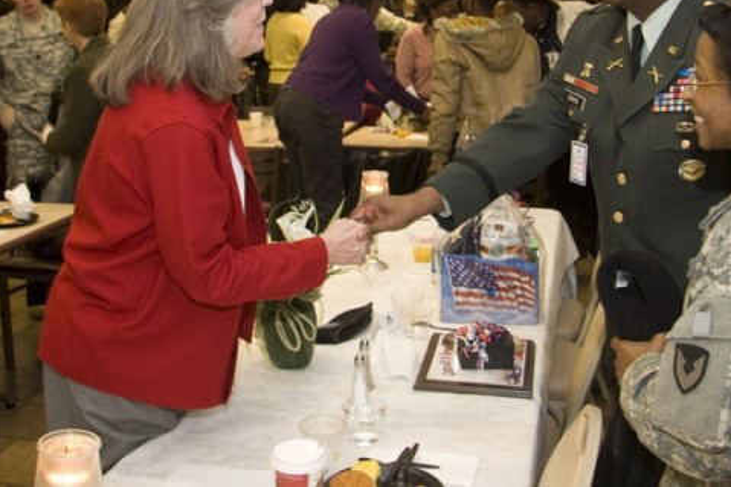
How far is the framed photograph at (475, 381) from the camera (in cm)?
210.7
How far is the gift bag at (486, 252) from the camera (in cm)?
249.2
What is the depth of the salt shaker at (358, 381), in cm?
190.0
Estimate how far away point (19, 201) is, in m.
3.90
